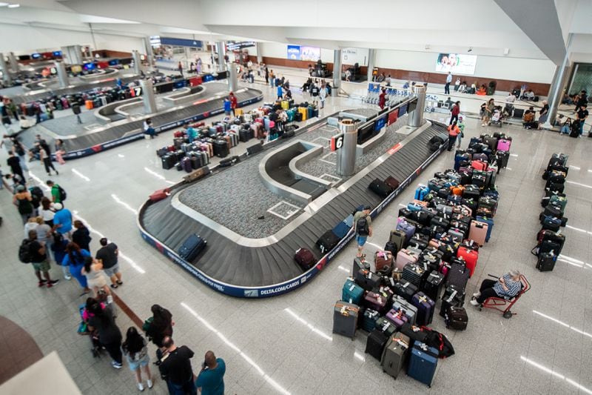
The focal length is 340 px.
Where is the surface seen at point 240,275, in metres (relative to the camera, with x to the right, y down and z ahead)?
(-1.28, 1.81, 7.86)

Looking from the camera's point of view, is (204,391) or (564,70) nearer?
(204,391)

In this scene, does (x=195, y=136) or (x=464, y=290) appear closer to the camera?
(x=464, y=290)

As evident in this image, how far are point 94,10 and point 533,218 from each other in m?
16.2

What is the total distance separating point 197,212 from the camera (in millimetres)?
9789

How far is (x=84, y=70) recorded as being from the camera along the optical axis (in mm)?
33062

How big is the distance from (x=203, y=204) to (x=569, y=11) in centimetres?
1248

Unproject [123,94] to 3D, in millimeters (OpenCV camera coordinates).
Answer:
(-12031, -7193, 23625)

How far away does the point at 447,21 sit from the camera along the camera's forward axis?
10.9 m

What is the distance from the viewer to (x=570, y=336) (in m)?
6.64

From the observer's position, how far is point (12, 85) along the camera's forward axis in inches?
1153

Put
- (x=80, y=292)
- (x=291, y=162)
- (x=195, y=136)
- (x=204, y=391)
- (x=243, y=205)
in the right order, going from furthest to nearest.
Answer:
(x=195, y=136)
(x=291, y=162)
(x=243, y=205)
(x=80, y=292)
(x=204, y=391)

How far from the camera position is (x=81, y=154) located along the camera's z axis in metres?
15.3

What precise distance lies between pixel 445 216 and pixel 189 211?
7171 millimetres

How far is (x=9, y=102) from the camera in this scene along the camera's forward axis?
20.8m

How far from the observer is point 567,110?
22906 millimetres

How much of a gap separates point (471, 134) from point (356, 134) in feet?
31.5

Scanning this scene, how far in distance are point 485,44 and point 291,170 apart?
10224 mm

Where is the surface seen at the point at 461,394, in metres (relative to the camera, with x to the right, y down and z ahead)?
(2.77, 3.29, 5.65)

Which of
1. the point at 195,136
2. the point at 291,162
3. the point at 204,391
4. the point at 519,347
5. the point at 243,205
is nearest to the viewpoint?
the point at 204,391

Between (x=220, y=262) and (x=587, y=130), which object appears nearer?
(x=220, y=262)

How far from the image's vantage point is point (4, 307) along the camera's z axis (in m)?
7.39

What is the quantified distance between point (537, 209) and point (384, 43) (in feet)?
51.2
